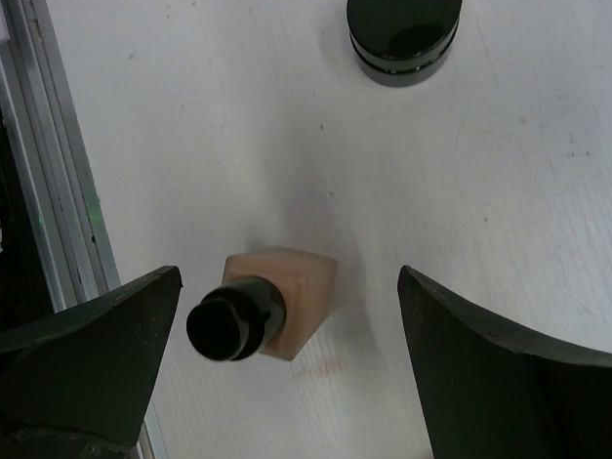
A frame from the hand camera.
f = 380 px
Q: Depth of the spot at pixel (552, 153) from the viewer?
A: approximately 166mm
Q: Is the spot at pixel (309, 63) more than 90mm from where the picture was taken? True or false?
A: true
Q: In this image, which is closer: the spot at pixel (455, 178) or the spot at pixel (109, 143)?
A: the spot at pixel (455, 178)
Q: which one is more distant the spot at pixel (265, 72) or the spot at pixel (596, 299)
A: the spot at pixel (265, 72)
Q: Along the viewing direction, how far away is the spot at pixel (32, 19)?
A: approximately 235mm
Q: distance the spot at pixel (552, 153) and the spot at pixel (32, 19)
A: approximately 301mm
